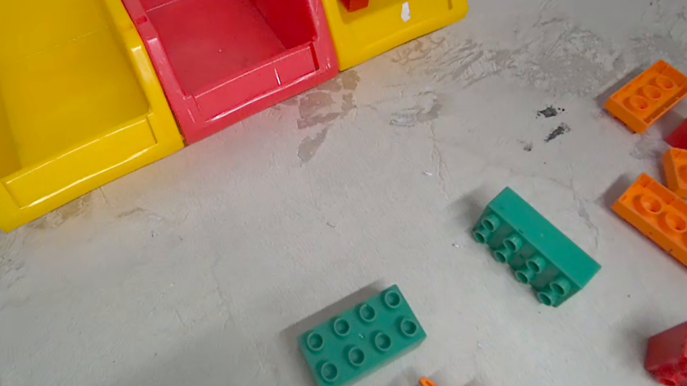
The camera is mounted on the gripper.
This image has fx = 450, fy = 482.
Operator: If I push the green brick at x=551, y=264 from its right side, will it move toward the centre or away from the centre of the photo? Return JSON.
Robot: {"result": "toward the centre"}
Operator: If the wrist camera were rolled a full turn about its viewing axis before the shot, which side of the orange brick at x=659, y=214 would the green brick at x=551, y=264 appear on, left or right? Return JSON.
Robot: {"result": "left"}
